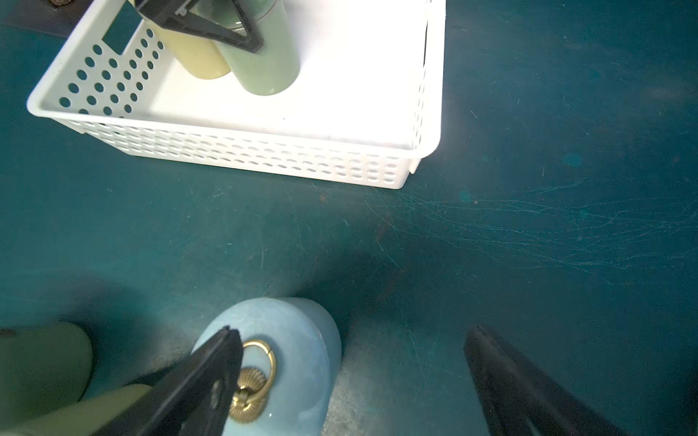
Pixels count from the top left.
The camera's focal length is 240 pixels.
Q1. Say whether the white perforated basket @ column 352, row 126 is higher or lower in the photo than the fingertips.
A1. higher

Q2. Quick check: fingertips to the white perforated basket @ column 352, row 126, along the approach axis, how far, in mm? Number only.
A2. 232

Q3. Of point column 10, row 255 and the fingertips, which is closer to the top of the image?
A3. point column 10, row 255

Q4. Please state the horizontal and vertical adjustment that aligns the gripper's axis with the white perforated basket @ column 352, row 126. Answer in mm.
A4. 3 to the right, 41 up

